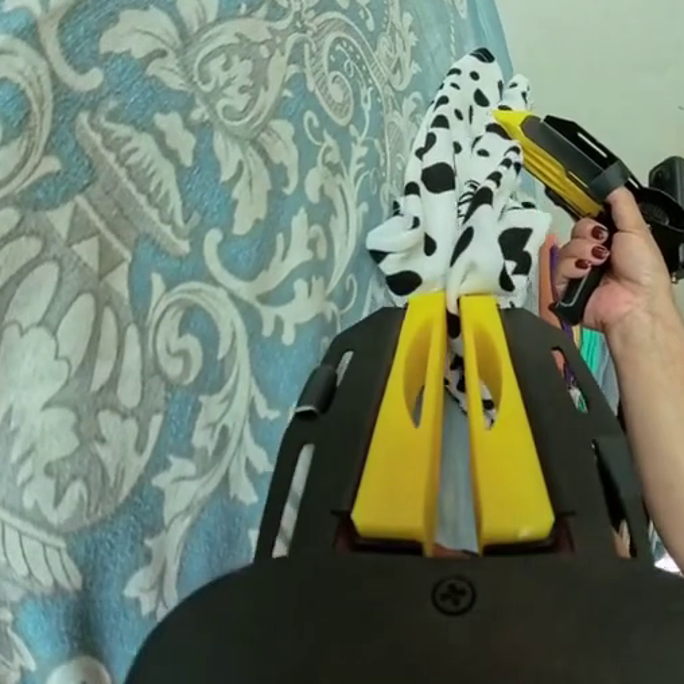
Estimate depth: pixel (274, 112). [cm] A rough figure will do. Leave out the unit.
17
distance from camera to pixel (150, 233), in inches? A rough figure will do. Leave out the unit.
5
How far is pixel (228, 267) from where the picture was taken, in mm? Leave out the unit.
152
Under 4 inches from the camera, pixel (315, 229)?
No
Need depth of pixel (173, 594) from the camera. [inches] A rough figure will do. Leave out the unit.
4
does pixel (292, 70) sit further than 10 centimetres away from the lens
Yes
